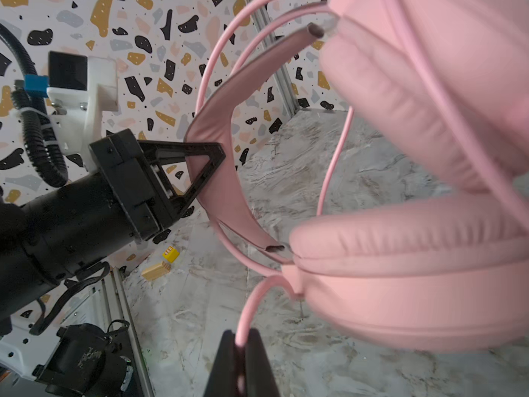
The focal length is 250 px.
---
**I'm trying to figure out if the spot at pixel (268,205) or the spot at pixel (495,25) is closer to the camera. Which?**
That would be the spot at pixel (495,25).

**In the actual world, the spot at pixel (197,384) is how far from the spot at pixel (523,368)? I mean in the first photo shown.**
~38.9 centimeters

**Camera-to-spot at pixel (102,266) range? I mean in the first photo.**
Around 17.2 centimeters.

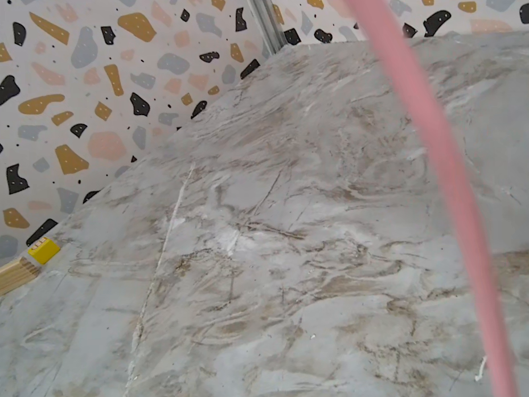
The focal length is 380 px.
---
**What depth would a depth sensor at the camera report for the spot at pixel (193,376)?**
Somewhere near 29.3 centimeters.

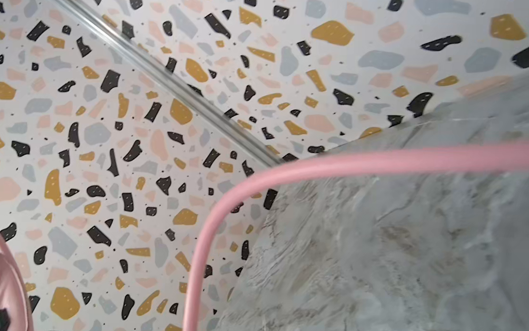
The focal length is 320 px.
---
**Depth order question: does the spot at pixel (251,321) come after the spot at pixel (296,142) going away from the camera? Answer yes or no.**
No

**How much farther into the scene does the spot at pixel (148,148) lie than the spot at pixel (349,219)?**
19.9 centimeters more distance.

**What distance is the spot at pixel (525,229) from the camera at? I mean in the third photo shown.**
35.6 centimeters or so.

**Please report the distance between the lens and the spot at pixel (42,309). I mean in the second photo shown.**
Roughly 46.8 centimeters from the viewpoint.

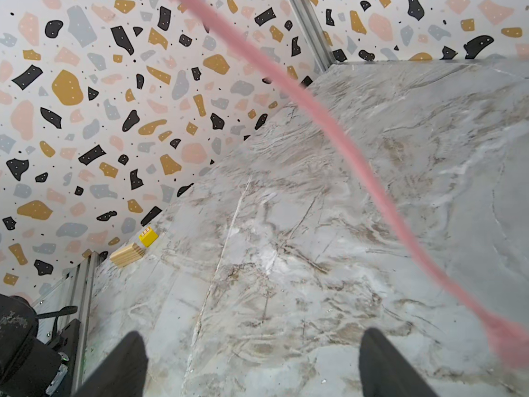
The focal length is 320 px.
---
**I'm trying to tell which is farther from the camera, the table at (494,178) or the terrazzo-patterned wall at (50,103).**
Probably the terrazzo-patterned wall.

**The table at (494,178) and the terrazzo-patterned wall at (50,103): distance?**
It comes to 75.1 centimeters.

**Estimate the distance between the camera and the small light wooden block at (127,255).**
Maybe 60.6 centimeters.

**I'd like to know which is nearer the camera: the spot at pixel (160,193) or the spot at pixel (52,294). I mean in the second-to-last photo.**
The spot at pixel (52,294) sits closer.

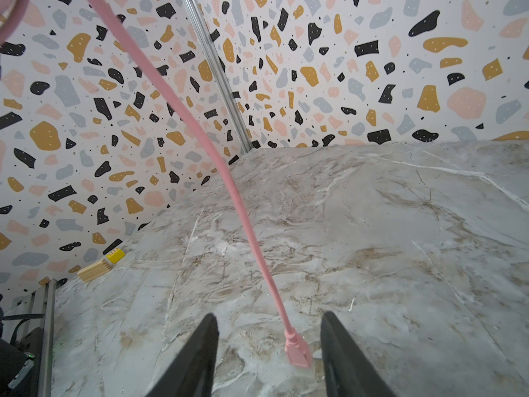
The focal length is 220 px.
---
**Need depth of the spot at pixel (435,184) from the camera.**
About 35.5 centimeters.

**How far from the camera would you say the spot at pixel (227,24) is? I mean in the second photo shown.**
About 81.0 centimeters from the camera.

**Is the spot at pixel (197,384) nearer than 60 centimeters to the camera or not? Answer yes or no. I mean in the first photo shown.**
Yes

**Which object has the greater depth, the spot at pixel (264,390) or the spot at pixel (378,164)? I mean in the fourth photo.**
The spot at pixel (378,164) sits farther back.

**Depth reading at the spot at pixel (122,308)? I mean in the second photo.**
39.9 centimeters from the camera.

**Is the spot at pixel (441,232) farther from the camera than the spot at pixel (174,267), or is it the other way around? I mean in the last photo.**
The spot at pixel (174,267), by depth.

